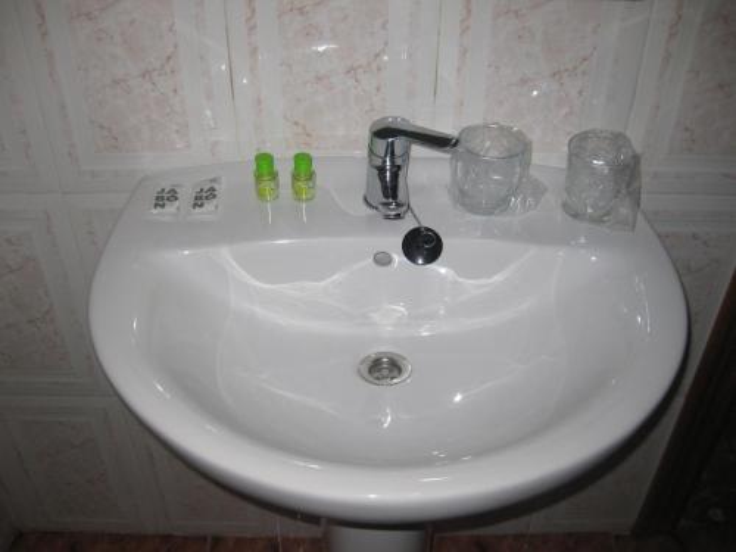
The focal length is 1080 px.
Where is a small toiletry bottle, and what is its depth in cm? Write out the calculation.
Pixel: (303, 177)
Edge pixels: (302, 152), (303, 200)
Size in the image = sqrt((303 - 302)**2 + (200 - 152)**2) = 48 px
Actual size ~ 5.3 cm
Depth = focal length * actual size / size in the image = 1080 * 5.3 / 48 = 119.2 cm
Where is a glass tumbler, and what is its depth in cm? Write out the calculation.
Pixel: (489, 167)
Edge pixels: (468, 211), (507, 127)
Size in the image = sqrt((507 - 468)**2 + (211 - 127)**2) = 93 px
Actual size ~ 10.2 cm
Depth = focal length * actual size / size in the image = 1080 * 10.2 / 93 = 118.5 cm
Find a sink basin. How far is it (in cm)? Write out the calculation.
Pixel: (324, 303)
Edge pixels: (90, 317), (677, 365)
Size in the image = sqrt((677 - 90)**2 + (365 - 317)**2) = 589 px
Actual size ~ 61.5 cm
Depth = focal length * actual size / size in the image = 1080 * 61.5 / 589 = 112.8 cm
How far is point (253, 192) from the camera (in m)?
1.220
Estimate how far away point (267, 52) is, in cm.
119.8
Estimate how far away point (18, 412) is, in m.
1.521
